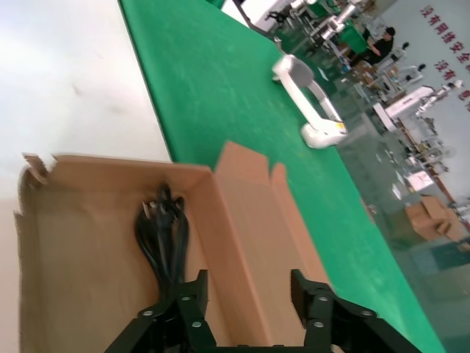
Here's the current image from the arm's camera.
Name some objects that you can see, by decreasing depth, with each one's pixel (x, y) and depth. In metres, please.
green plastic bin: [350, 35], 5.648 m
cardboard box: [429, 218], 3.280 m
black power cable: [161, 223], 0.280 m
cardboard box: [86, 275], 0.248 m

